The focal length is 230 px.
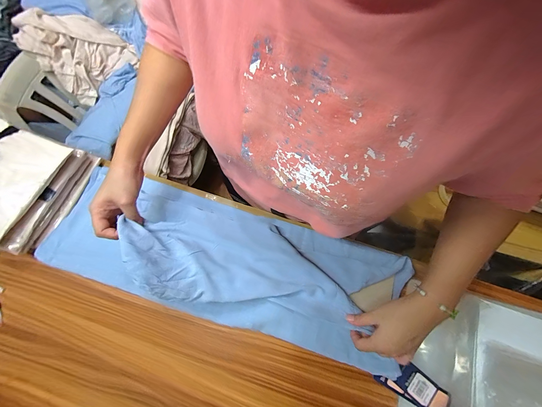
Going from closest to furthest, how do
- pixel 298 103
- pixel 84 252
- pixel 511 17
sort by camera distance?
pixel 511 17 < pixel 298 103 < pixel 84 252

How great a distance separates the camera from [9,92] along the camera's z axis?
716 mm

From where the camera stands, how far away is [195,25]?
0.18m

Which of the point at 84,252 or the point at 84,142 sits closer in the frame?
the point at 84,252

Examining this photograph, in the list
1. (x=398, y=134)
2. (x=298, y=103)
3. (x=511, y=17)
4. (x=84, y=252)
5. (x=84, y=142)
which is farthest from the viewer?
(x=84, y=142)

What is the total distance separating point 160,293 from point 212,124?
25.5 centimetres

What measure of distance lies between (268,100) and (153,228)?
0.952 feet

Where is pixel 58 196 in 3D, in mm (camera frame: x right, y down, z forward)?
(-412, -14, 446)

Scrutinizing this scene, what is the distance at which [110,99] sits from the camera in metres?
0.79

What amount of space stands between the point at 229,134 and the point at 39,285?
1.603 feet

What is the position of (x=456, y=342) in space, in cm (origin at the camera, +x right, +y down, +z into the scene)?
(30.6, 22.9, 37.9)

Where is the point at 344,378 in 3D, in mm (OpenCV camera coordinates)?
(128, 301, 397)

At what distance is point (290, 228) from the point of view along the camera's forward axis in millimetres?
464

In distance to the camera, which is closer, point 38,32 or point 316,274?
point 316,274

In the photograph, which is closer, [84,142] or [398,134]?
[398,134]

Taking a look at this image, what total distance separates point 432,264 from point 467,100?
0.26m

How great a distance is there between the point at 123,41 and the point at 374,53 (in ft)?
3.60

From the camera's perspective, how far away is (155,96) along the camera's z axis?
14.20 inches

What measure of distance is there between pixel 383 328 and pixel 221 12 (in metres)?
0.41

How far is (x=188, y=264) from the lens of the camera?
1.208 feet

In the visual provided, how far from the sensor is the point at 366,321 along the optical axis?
0.36 metres

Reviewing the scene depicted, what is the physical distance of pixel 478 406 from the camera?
371 mm

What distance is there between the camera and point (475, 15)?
0.11m
